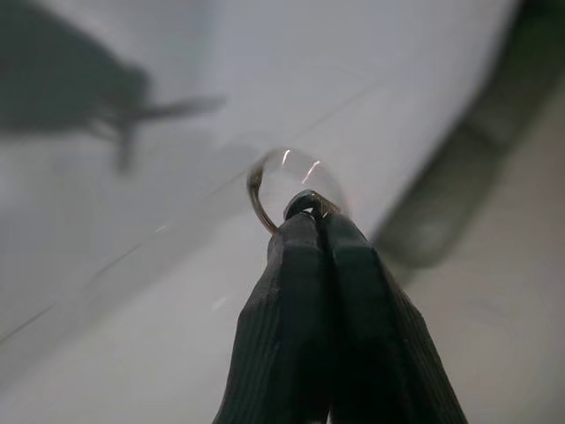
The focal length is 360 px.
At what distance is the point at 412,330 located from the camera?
62mm

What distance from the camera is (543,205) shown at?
2.943ft

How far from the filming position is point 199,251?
153mm

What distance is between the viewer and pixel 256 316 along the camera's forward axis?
64 mm

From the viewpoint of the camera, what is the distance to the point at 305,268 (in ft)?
0.227

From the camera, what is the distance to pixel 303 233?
0.265ft

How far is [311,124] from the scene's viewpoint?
173 mm

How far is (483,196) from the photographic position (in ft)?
3.294

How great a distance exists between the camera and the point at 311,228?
86 mm
